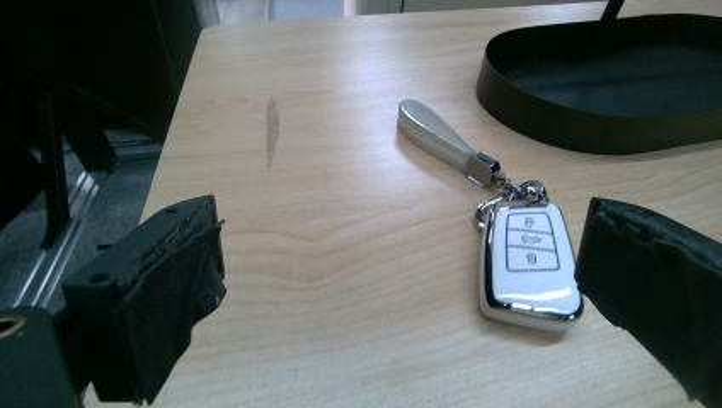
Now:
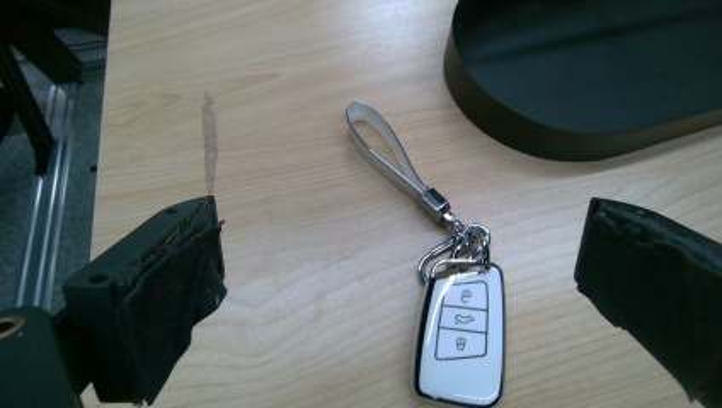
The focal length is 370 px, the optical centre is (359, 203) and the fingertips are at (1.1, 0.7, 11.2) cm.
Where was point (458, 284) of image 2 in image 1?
[520, 213]
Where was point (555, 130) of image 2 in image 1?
[587, 113]
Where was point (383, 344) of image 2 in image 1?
[446, 276]
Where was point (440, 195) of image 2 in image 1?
[490, 158]
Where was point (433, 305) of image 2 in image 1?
[497, 229]
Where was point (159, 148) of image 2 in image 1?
[225, 129]
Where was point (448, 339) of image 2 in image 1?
[518, 254]
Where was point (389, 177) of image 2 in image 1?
[438, 155]
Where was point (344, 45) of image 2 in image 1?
[391, 78]
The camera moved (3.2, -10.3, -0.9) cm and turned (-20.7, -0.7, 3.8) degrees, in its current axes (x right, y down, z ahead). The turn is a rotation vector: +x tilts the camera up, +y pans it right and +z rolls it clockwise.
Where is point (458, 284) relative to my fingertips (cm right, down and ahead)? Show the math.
Same point in image 1: (520, 213)
Lens distortion: small
With the camera's turn undone = (520, 213) rotated by (20.7, 0.7, -3.8) degrees = (532, 62)
Shift in y = 62 − 284 = -222 px
Pixels from centre = 62 − 203 = -141 px
Depth = (focal length × move down − pixels from centre × move ahead) / shift = (370 × (-10.3) − (-141) × (-0.9)) / (-222) = (-3811 − 126.9) / (-222) = -3937.9 / (-222) = 17.7 cm
Right of the camera = (x − centre x) × depth / focal length = (458 − 359) × 17.7 / 370 = 4.7 cm
Down from the camera = (y − centre y) × depth / focal length = (284 − 203) × 17.7 / 370 = 3.9 cm
From the fingertips = (right, down, depth) − fingertips = (4.7, 3.9, 17.7) − (1.1, 0.7, 11.2) = (3.6, 3.2, 6.5) cm
Between the fingers? no
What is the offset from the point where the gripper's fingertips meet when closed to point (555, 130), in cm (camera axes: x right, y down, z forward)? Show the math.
Same point in image 1: (587, 113)
Lens distortion: small
With the camera's turn undone = (587, 113) rotated by (20.7, 0.7, -3.8) degrees = (624, -71)
Shift in y = -71 − 130 = -201 px
Pixels from centre = -71 − 203 = -274 px
Depth = (focal length × move down − pixels from centre × move ahead) / shift = (370 × (-10.3) − (-274) × (-0.9)) / (-201) = (-3811 − 246.6) / (-201) = -4057.6 / (-201) = 20.2 cm
Right of the camera = (x − centre x) × depth / focal length = (555 − 359) × 20.2 / 370 = 10.7 cm
Down from the camera = (y − centre y) × depth / focal length = (130 − 203) × 20.2 / 370 = -4.0 cm
From the fingertips = (right, down, depth) − fingertips = (10.7, -4.0, 20.2) − (1.1, 0.7, 11.2) = (9.6, -4.7, 9.0) cm
Between the fingers? no
